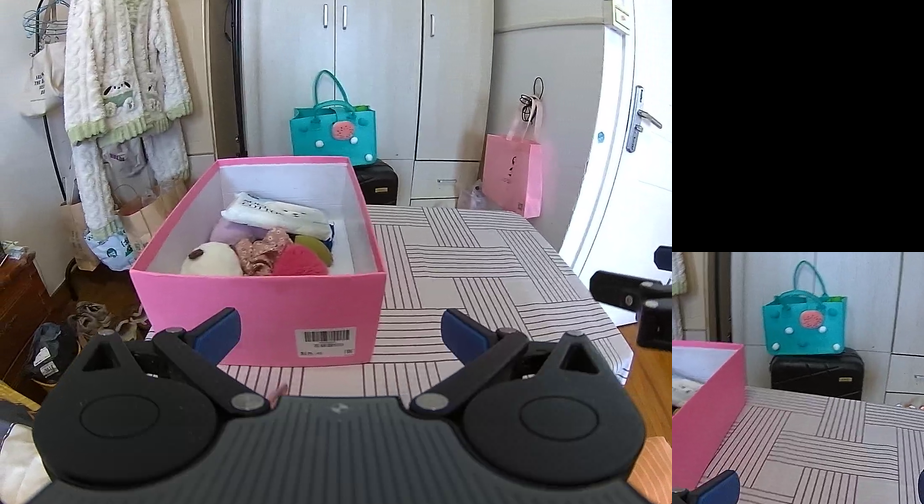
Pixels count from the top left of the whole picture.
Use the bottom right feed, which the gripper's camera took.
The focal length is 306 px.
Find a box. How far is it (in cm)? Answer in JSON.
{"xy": [685, 424], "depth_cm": 29.5}
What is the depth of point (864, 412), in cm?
52.7
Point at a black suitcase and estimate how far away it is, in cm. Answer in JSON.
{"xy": [818, 373], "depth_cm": 106.7}
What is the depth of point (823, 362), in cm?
107.6
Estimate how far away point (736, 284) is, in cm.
112.2
